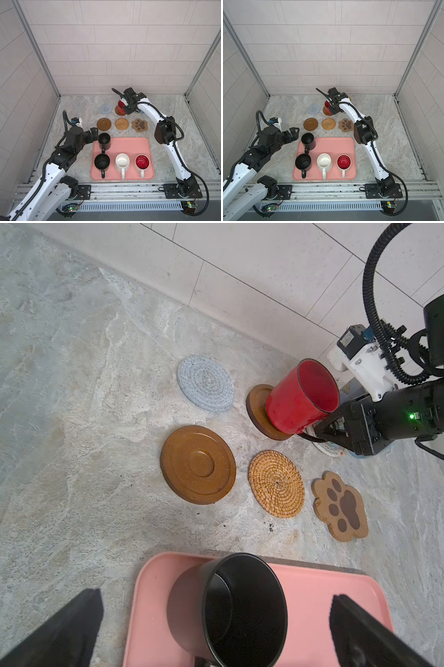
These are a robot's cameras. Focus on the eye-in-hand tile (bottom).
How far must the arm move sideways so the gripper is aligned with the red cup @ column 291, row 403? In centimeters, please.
right: 12.2 centimeters
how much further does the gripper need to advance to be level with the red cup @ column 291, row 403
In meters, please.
0.321 meters
